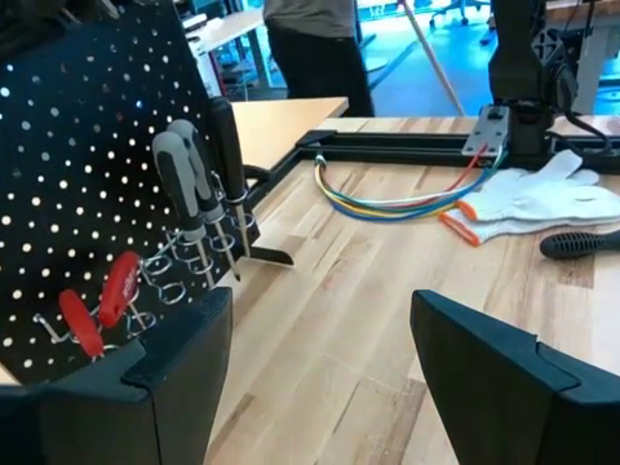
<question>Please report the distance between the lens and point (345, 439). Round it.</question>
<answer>34 centimeters, roughly.</answer>
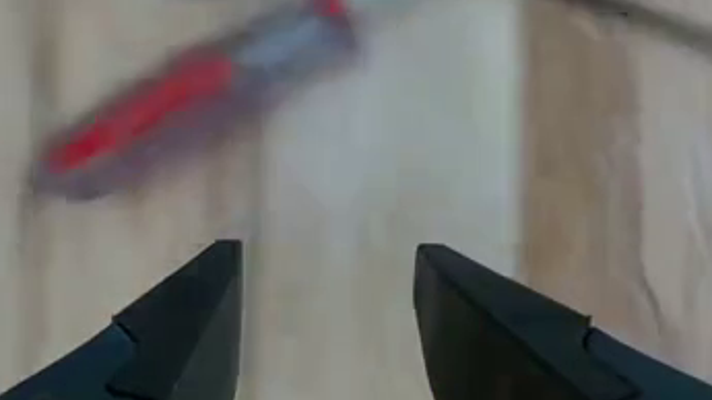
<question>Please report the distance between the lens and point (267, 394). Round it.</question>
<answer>20 centimeters, roughly.</answer>
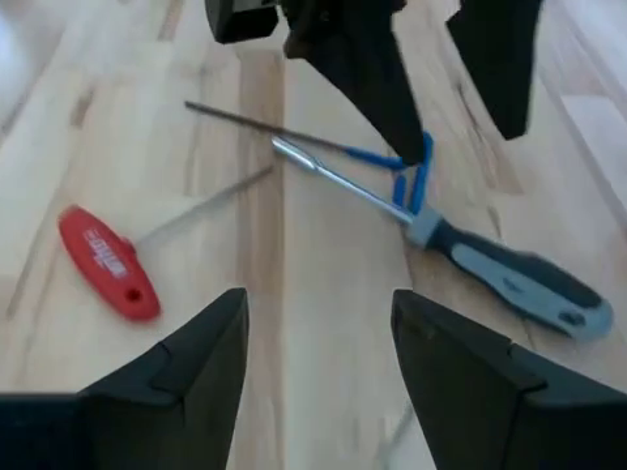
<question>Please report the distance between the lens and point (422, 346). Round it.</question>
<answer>9 centimeters, roughly.</answer>
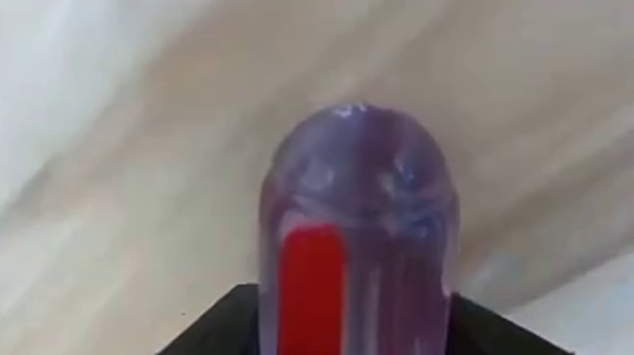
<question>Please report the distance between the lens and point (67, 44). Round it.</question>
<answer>9 centimeters, roughly.</answer>
